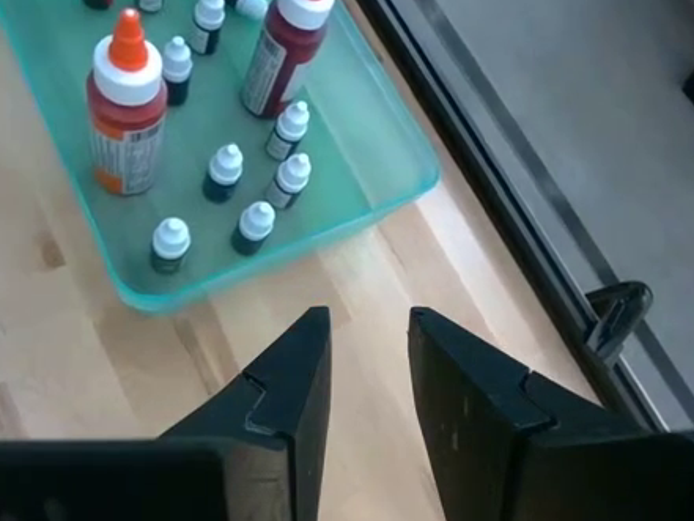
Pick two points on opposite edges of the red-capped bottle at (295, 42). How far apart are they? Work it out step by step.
True size ≈ 3.3 cm
Edges: (262, 31), (319, 50)
Size in pixels = √((319 - 262)² + (50 - 31)²) = 60 px
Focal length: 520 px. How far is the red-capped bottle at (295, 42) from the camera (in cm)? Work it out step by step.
Depth = focal length × true size / size in pixels = 520 × 3.3 / 60 = 28.6 cm
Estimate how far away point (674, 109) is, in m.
2.133
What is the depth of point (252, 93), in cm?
32.4
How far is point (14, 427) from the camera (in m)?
0.233
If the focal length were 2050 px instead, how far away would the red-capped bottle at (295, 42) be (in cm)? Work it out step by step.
Depth = focal length × true size / size in pixels = 2050 × 3.3 / 60 = 112.8 cm
